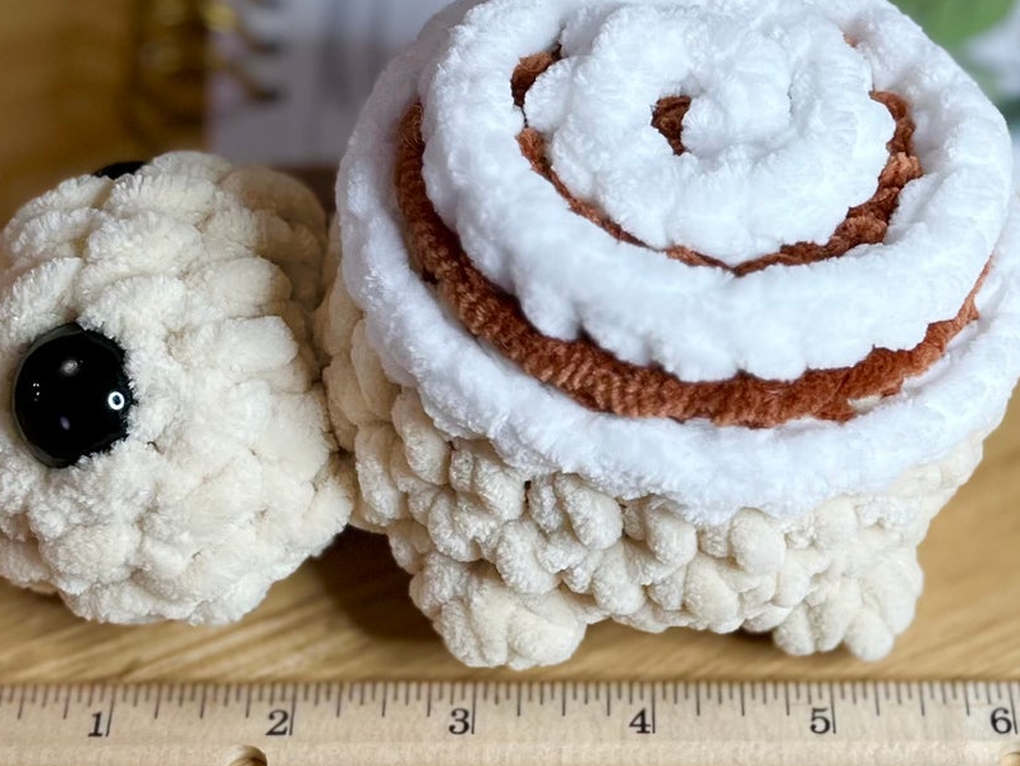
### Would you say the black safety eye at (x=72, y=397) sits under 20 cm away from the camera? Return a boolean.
false

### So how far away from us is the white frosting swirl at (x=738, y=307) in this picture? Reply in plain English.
The camera sees the white frosting swirl at (x=738, y=307) at a depth of 30.9 cm.

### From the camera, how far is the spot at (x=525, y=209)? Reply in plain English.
The camera is separated from the spot at (x=525, y=209) by 31.3 cm.

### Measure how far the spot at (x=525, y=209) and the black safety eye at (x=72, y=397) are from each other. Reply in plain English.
The spot at (x=525, y=209) and the black safety eye at (x=72, y=397) sit about 6.7 cm from each other.

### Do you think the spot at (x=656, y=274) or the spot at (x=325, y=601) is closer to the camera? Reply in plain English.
Of the spot at (x=325, y=601) and the spot at (x=656, y=274), the one nearer the lens is the spot at (x=656, y=274).

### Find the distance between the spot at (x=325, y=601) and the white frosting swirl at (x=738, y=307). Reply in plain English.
In the real scene, the spot at (x=325, y=601) and the white frosting swirl at (x=738, y=307) are separated by 10.1 cm, point to point.

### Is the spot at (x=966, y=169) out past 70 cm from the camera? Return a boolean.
false

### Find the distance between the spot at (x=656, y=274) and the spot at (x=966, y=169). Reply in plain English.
A straight line from the spot at (x=656, y=274) to the spot at (x=966, y=169) would be 4.5 cm long.

